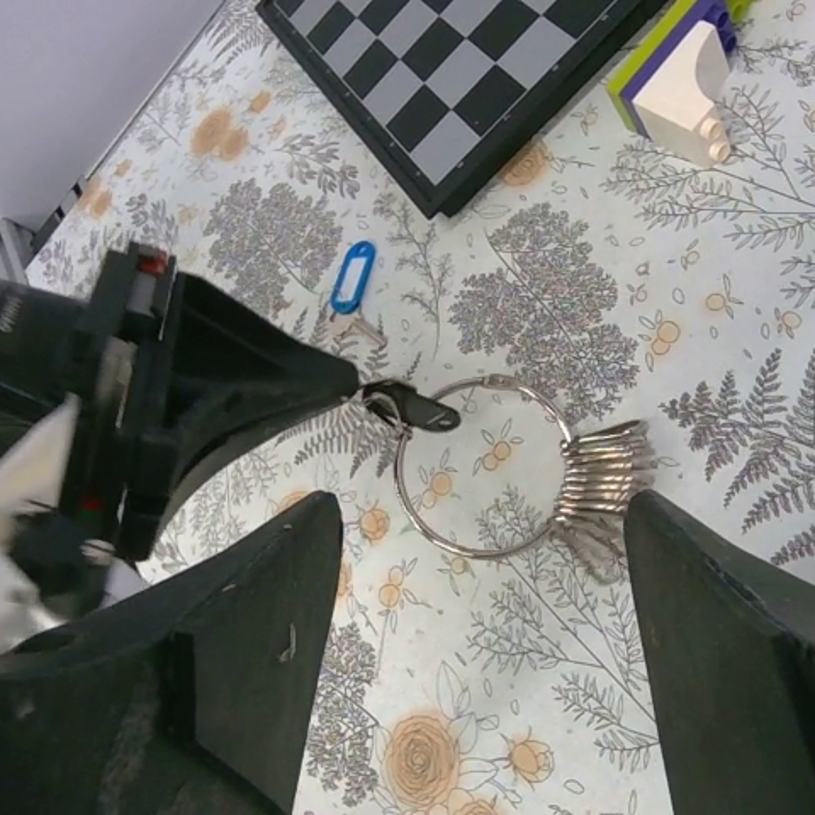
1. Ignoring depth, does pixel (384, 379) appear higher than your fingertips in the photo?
Yes.
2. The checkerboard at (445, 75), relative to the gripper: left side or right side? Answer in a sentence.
The answer is left.
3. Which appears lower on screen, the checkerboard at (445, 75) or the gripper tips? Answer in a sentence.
The gripper tips are lower in the shot.
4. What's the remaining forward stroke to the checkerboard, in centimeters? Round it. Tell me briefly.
35 cm along the approach axis.
